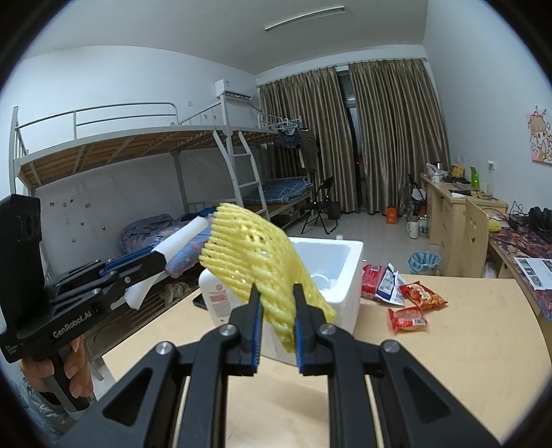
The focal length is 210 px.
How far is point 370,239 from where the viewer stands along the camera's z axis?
2464 millimetres

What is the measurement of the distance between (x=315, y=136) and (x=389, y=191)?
1.586 metres

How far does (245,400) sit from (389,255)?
2141 mm

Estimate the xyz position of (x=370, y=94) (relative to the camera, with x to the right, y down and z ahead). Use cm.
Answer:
(153.5, -227.8, 263.1)

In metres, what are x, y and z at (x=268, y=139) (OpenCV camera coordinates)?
(-0.125, -1.541, 3.183)

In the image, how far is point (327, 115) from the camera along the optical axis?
3.163 metres

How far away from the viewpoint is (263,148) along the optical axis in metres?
3.966

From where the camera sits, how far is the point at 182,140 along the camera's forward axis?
183.9cm

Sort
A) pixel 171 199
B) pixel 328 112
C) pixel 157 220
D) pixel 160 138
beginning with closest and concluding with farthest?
pixel 160 138
pixel 157 220
pixel 171 199
pixel 328 112

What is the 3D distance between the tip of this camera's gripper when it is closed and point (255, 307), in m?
0.040

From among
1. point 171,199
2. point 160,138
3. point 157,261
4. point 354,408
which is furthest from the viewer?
point 171,199

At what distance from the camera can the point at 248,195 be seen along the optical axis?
11.368 ft

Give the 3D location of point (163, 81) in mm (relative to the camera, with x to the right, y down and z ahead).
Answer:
(-1512, -2045, 1959)

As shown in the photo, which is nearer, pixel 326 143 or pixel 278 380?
pixel 278 380

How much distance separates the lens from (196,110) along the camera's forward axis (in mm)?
2536

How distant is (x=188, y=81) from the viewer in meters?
2.309

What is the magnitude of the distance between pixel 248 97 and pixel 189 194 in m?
2.184

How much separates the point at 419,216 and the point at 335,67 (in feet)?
9.454

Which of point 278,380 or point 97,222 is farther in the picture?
point 97,222

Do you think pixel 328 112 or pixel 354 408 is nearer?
pixel 354 408

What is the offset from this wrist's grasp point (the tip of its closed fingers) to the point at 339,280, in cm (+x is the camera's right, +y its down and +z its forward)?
(7.6, 2.0, 12.0)

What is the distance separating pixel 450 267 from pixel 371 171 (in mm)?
2320

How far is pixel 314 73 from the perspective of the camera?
2.936 meters

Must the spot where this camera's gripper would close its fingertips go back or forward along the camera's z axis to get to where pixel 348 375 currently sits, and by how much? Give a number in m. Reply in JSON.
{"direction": "back", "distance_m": 0.078}

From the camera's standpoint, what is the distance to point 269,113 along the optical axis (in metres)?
3.672

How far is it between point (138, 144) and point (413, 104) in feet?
12.234

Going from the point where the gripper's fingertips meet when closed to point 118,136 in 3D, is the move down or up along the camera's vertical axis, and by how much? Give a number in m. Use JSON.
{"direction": "up", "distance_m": 0.679}
